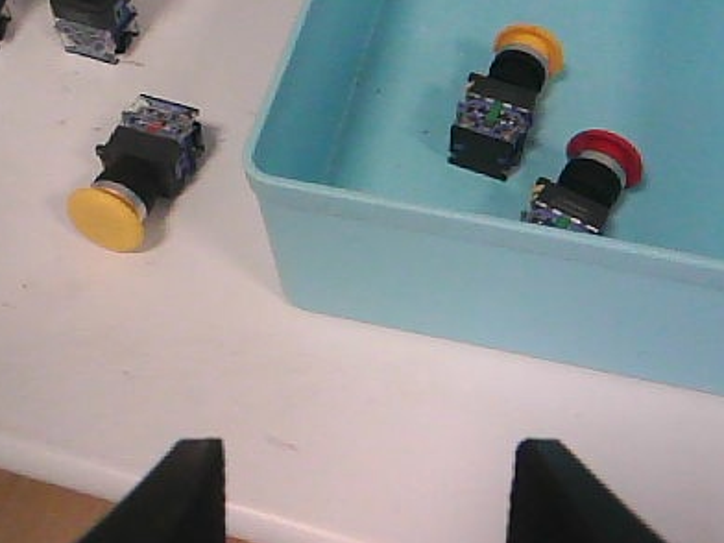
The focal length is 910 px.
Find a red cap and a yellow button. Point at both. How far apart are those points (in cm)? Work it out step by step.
Red cap: at (603, 141), depth ≈ 44.0 cm
Yellow button: at (102, 215), depth ≈ 42.2 cm
Difference across the image ≈ 23.9 cm
Depth difference = 44.0 - 42.2 = 1.8 cm
Straight-line distance = sqrt(difference across the image^2 + depth difference^2) = sqrt(23.9^2 + 1.8^2) = 24.0 cm
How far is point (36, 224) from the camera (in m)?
0.445
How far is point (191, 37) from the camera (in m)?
0.524
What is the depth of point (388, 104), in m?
0.496
